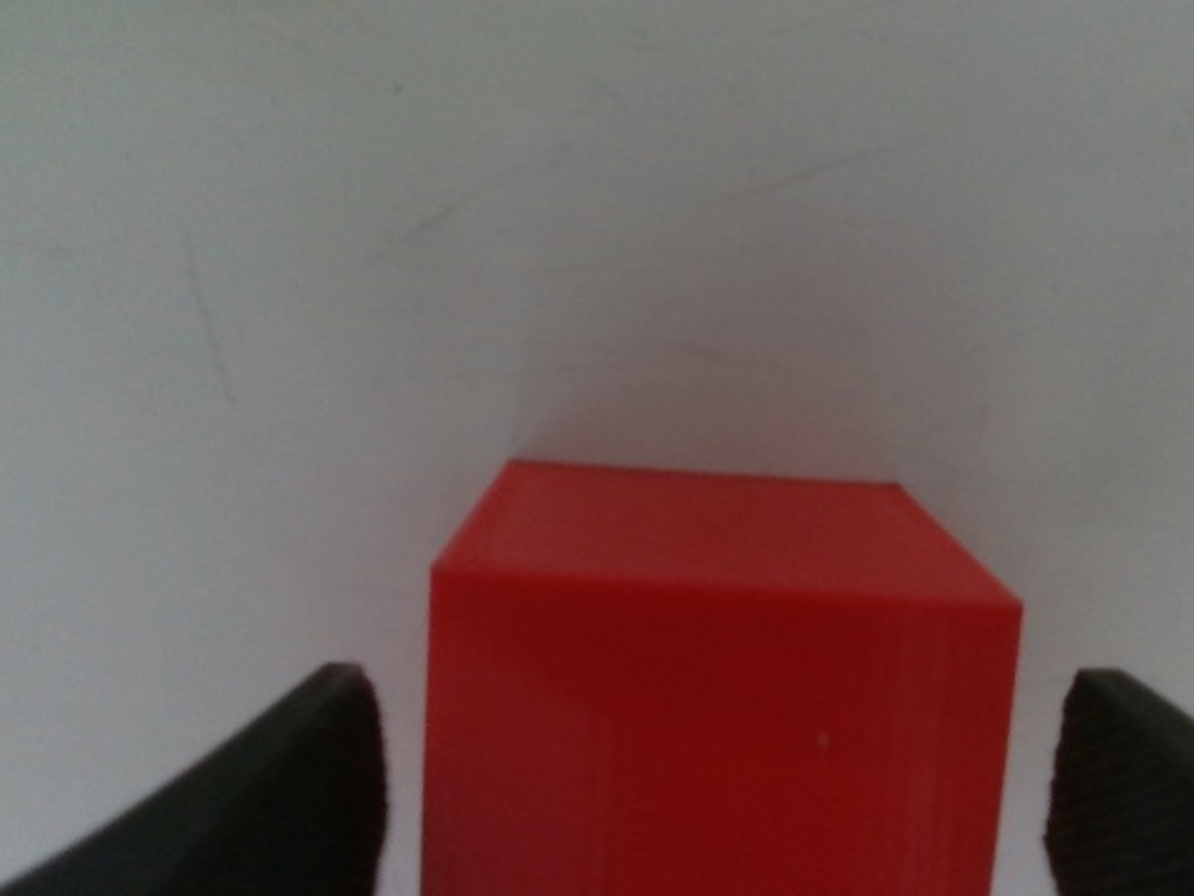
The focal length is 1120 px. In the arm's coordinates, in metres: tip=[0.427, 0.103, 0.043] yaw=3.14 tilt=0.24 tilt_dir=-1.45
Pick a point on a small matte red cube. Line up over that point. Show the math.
Small matte red cube: pixel (722, 645)
Where the gripper would land: (722, 745)
Gap right in the picture ~ 0.000 m
Gap up in the picture ~ 0.017 m
Picture right, in the arm's axes = (cos(yaw), sin(yaw)) = (cos(3.14), sin(3.14)) = (-1.000, 0.002)
Picture up, in the arm's axes = (-sin(yaw), cos(yaw)) = (-0.002, -1.000)
Move = gap right * picture right + gap up * picture up = 0.000 * (-1.000, 0.002) + 0.017 * (-0.002, -1.000) = (0.000, -0.017) m
New position = tip + move = (0.427, 0.103) + (0.000, -0.017) = (0.427, 0.086) m
Length of the move = sqrt(0.000**2 + (-0.017)**2) = 0.017 m
Already lined up (within 0.02 m)? 0.017 < 0.02, so yes
